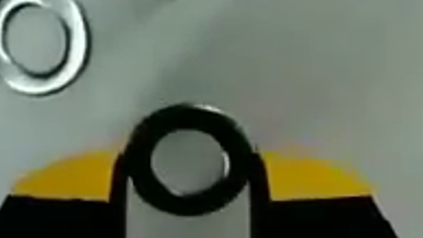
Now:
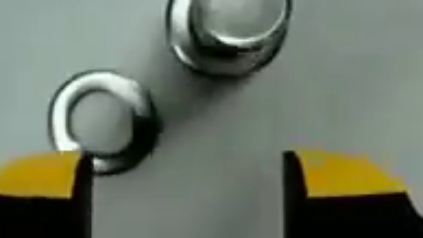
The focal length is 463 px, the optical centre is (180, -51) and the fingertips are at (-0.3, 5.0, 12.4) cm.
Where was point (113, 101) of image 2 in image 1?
[45, 16]
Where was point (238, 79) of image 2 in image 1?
out of view
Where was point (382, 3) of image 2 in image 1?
out of view
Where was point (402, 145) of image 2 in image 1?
[355, 78]
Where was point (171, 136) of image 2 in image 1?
[104, 51]
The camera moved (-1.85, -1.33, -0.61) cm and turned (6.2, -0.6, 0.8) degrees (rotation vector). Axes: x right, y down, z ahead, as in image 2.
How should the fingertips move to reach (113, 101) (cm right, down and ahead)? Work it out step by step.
Same point in image 1: (45, 16)
Lens distortion: small
Without the rotation = (45, 16) rotated by (-6.2, 0.6, -0.8) degrees = (49, 70)
Parallax in x = 49 - 113 = -64 px
Pixels from centre = 49 - 180 = -131 px
Depth = (focal length * move right - pixels from centre * move ahead) / parallax = (463 * (-1.85) - (-131) * (-0.61)) / (-64) = (-856.55 - 79.91) / (-64) = -936.46 / (-64) = 14.6 cm
Right of the camera ~ -2.2 cm
Down from the camera ~ 5.0 cm
Offset = (right, down, depth) - fingertips = (-2.2, 5.0, 14.6) - (-0.3, 5.0, 12.4) = (-1.9, 0.0, 2.2) cm
Between the fingers? no
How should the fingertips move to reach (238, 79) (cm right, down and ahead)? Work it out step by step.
Same point in image 1: out of view, so can't triangulate
Estimated depth ~ 14.7 cm
Right of the camera ~ 1.9 cm
Down from the camera ~ 4.3 cm
Offset = (right, down, depth) - fingertips = (1.9, 4.3, 14.7) - (-0.3, 5.0, 12.4) = (2.2, -0.7, 2.3) cm
Between the fingers? no
